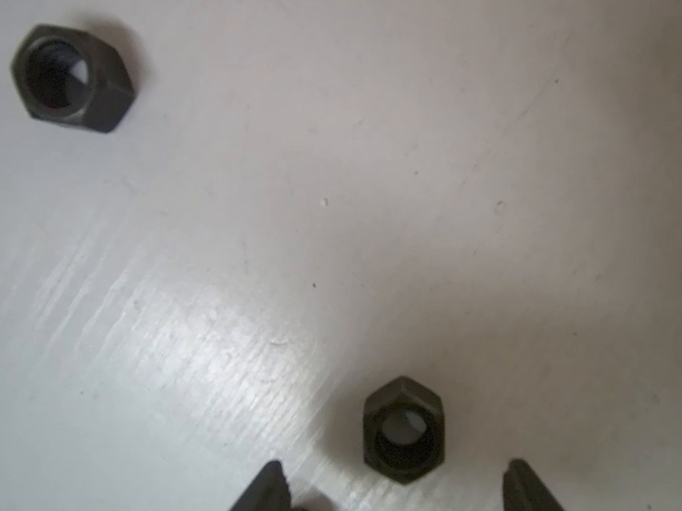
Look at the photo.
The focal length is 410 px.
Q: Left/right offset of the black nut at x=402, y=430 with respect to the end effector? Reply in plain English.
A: About 0.003 metres right.
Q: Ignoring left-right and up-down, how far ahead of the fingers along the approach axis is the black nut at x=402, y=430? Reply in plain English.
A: About 0.016 metres.
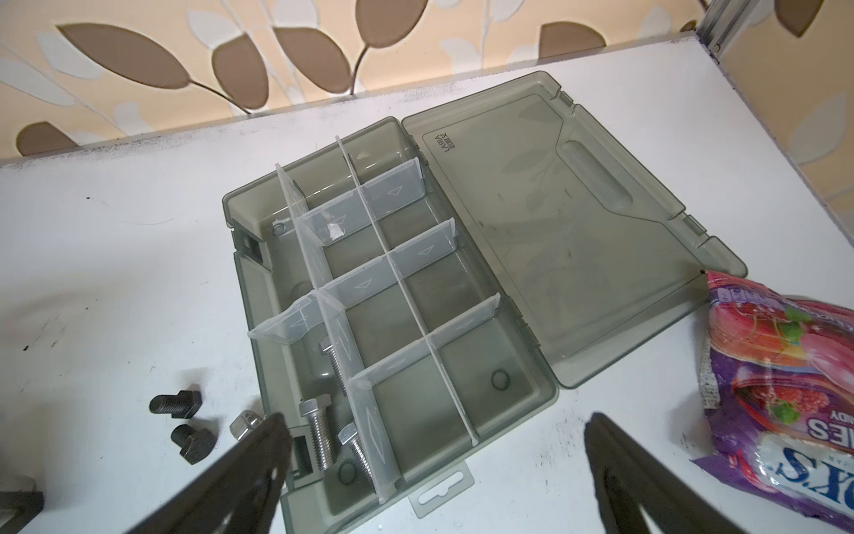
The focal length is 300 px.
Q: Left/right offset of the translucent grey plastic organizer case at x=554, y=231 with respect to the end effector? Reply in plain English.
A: About 0.122 metres right.
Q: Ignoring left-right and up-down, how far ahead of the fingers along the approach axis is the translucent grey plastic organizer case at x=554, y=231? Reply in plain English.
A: About 0.221 metres.
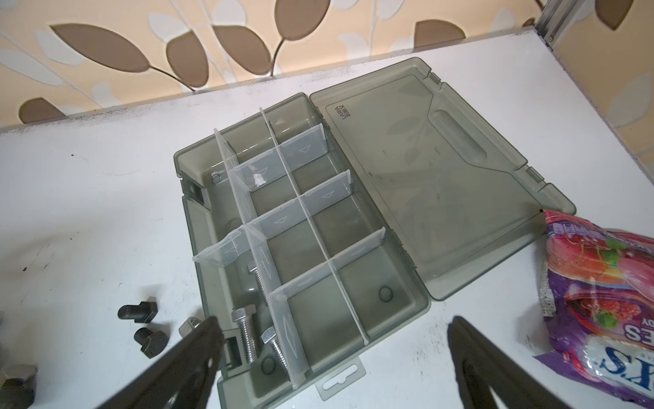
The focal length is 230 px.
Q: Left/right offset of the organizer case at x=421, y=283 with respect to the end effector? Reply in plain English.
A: About 0.083 metres right.
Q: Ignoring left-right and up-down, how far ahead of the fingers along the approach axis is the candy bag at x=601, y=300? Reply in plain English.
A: About 0.078 metres.
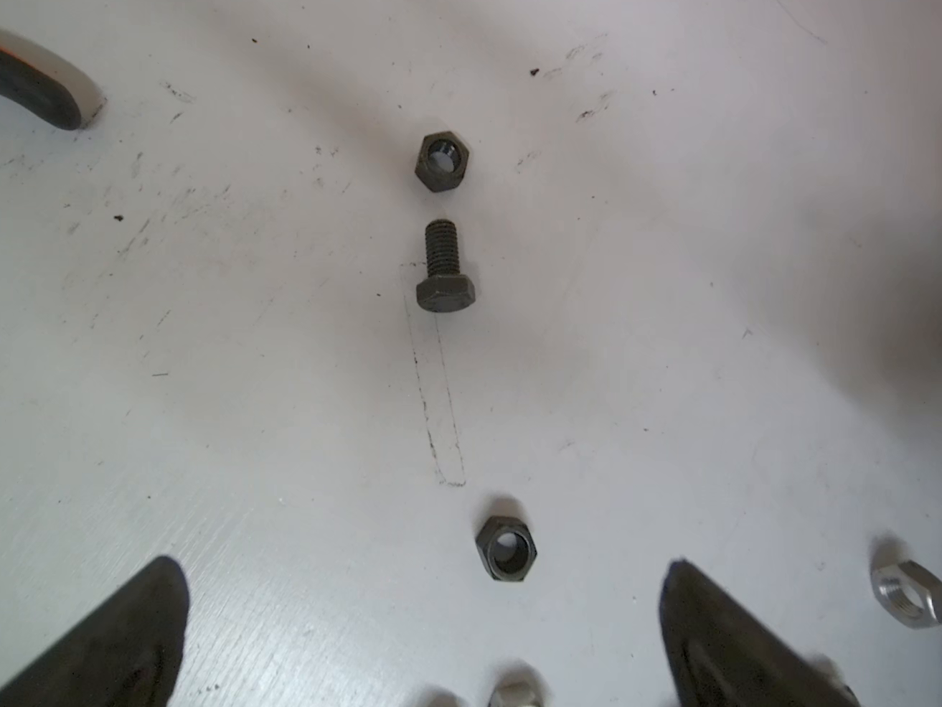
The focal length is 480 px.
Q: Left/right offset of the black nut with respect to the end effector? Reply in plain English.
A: About 0.035 metres right.
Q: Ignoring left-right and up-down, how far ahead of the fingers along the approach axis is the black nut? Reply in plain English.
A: About 0.073 metres.
